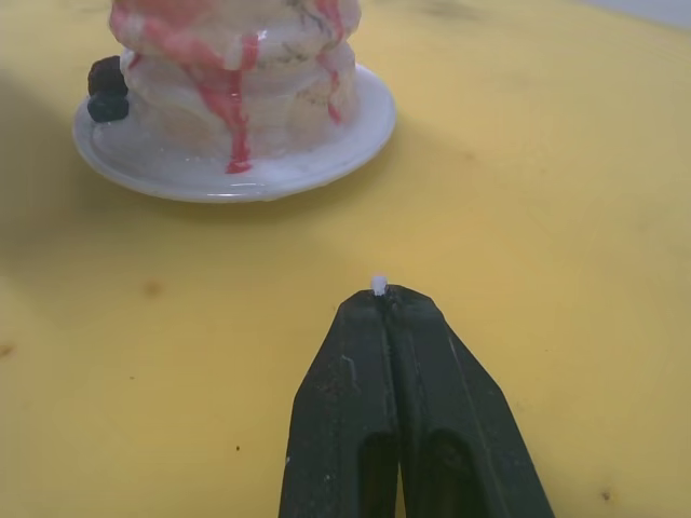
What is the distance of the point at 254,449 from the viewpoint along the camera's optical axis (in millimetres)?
95

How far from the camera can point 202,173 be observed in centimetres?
13.8

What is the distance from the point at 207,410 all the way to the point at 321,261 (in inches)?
2.21

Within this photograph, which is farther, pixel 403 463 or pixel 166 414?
pixel 166 414

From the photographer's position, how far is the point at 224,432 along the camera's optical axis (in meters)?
0.097

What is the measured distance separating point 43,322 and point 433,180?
5.40 inches

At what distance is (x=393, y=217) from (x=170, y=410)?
0.094m

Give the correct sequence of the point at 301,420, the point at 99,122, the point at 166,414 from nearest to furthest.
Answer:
the point at 301,420 < the point at 166,414 < the point at 99,122

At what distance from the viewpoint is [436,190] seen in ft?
0.544

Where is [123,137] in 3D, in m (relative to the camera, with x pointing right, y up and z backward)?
(-0.077, 0.041, -0.149)

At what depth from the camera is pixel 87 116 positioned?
159 millimetres

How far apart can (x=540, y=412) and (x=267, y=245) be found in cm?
9.2

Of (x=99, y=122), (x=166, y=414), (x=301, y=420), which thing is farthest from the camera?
(x=99, y=122)

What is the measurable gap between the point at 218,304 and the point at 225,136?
5.3cm

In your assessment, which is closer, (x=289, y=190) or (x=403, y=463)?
(x=403, y=463)

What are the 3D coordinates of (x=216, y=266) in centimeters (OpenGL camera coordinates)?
(-3.9, -0.3, -13.4)

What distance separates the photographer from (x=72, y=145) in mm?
175

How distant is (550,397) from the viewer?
0.106 meters

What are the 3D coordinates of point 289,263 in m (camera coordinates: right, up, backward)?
(-0.017, -0.003, -0.136)

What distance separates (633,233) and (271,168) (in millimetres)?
131

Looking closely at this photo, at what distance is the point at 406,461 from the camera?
63 millimetres

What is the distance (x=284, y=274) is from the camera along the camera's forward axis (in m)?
0.132

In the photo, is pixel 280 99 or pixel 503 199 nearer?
pixel 280 99
